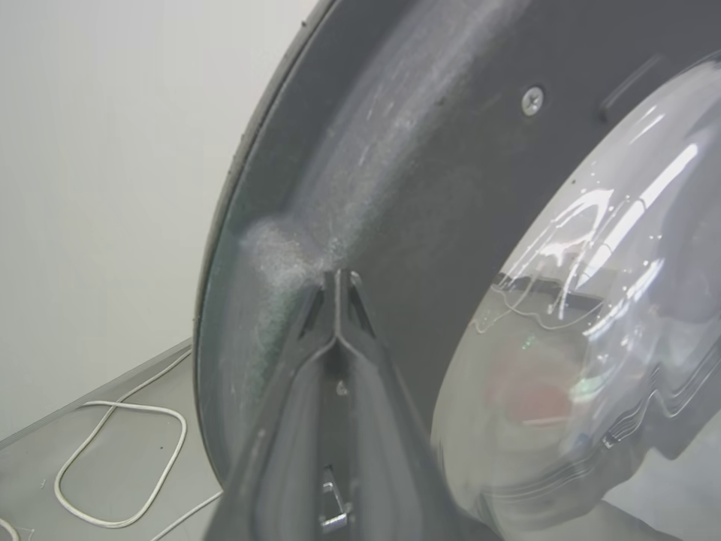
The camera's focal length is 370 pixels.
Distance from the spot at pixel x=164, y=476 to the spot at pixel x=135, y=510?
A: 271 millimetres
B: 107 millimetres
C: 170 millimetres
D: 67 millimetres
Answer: D
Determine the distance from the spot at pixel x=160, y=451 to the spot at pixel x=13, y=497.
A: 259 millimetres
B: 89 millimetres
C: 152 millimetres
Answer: A
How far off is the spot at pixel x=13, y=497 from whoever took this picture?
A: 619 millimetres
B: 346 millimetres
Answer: A
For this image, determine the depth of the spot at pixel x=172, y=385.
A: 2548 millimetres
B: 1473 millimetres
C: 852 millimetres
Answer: C
